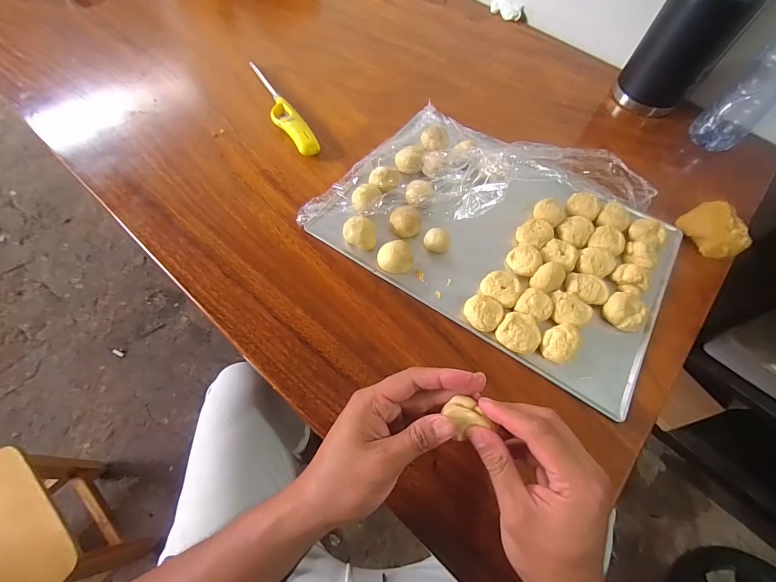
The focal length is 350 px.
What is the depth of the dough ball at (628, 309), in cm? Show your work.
Edge pixels: (601, 311), (648, 311)
Actual size: about 6.0 cm
Size in the image = 648 - 601 = 47 px
Distance from the camera = focal length * actual size / size in the image = 350 * 6.0 / 47 = 44.7 cm
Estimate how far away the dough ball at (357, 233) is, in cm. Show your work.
Edge pixels: (359, 215), (359, 249)
Actual size: about 4.5 cm
Size in the image = 249 - 215 = 34 px
Distance from the camera = focal length * actual size / size in the image = 350 * 4.5 / 34 = 46.3 cm
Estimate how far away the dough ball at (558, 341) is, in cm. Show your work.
Edge pixels: (541, 343), (580, 343)
Actual size: about 4.6 cm
Size in the image = 580 - 541 = 39 px
Distance from the camera = focal length * actual size / size in the image = 350 * 4.6 / 39 = 41.3 cm
